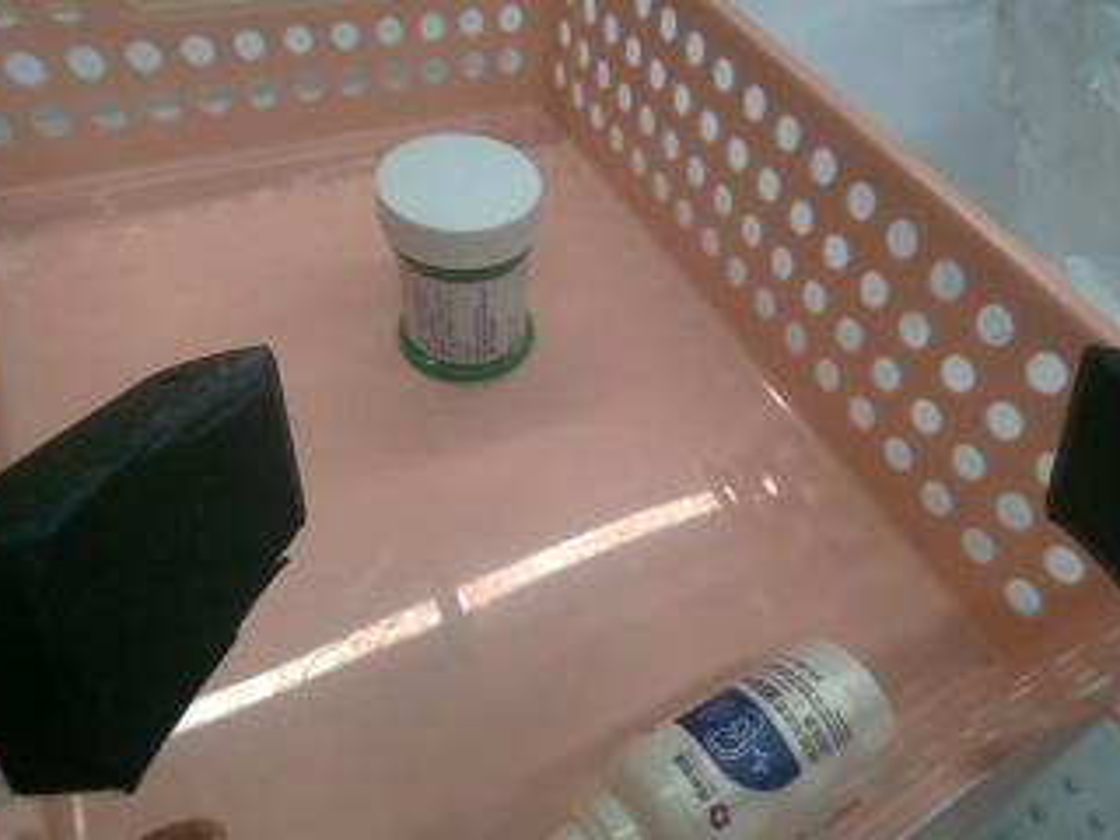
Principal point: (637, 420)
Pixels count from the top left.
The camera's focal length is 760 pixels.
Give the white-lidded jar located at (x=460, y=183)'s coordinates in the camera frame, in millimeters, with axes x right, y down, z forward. (-43, -58, 185)
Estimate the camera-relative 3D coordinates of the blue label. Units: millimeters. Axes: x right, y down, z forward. (16, 56, 140)
